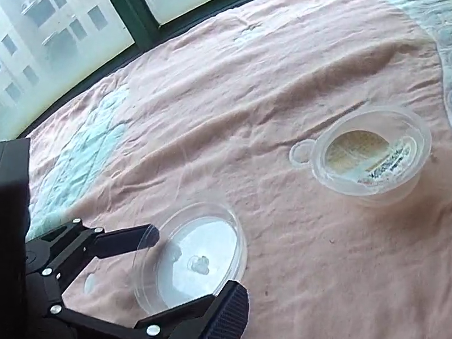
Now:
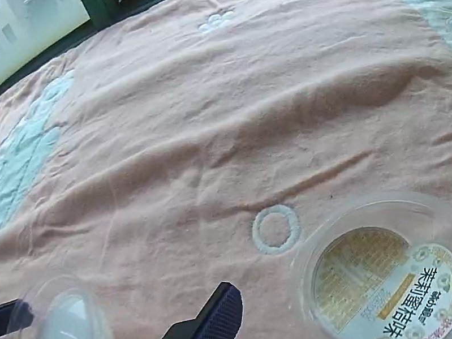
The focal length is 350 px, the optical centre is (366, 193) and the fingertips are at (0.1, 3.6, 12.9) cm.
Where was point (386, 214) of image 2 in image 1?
[371, 122]
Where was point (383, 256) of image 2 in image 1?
[371, 148]
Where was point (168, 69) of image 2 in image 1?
[216, 70]
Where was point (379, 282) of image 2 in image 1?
[367, 158]
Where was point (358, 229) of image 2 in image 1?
[353, 131]
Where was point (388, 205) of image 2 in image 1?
[372, 115]
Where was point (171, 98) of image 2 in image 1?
[222, 89]
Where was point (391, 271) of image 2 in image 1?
[375, 154]
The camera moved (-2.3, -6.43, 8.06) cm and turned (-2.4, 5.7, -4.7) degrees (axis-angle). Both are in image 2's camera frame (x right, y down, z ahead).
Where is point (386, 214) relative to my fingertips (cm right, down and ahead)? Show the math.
Match in image 1: (371, 122)
Lens distortion: small
Corrected for the turn = (371, 122) rotated by (2.4, -5.7, 4.7) degrees = (343, 106)
Disparity in y = 106 - 214 = -108 px
Pixels from centre = 106 - 193 = -87 px
Depth = (focal length * move down - pixels from centre * move ahead) / disparity = (350 * (-6.43) - (-87) * 8.06) / (-108) = (-2250.5 - (-701.22)) / (-108) = -1549.28 / (-108) = 14.3 cm
Right of the camera = (x - centre x) * depth / focal length = (386 - 366) * 14.3 / 350 = 0.8 cm
Down from the camera = (y - centre y) * depth / focal length = (214 - 193) * 14.3 / 350 = 0.9 cm
Offset = (right, down, depth) - fingertips = (0.8, 0.9, 14.3) - (0.1, 3.6, 12.9) = (0.7, -2.7, 1.4) cm
If I closed now, would that point be between the fingertips? no
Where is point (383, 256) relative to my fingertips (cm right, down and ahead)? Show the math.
Match in image 1: (371, 148)
Lens distortion: small
Corrected for the turn = (371, 148) rotated by (2.4, -5.7, 4.7) degrees = (340, 132)
Disparity in y = 132 - 256 = -124 px
Pixels from centre = 132 - 193 = -61 px
Depth = (focal length * move down - pixels from centre * move ahead) / disparity = (350 * (-6.43) - (-61) * 8.06) / (-124) = (-2250.5 - (-491.66)) / (-124) = -1758.84 / (-124) = 14.2 cm
Right of the camera = (x - centre x) * depth / focal length = (383 - 366) * 14.2 / 350 = 0.7 cm
Down from the camera = (y - centre y) * depth / focal length = (256 - 193) * 14.2 / 350 = 2.6 cm
Offset = (right, down, depth) - fingertips = (0.7, 2.6, 14.2) - (0.1, 3.6, 12.9) = (0.6, -1.0, 1.3) cm
If I closed now, would that point be between the fingertips? no
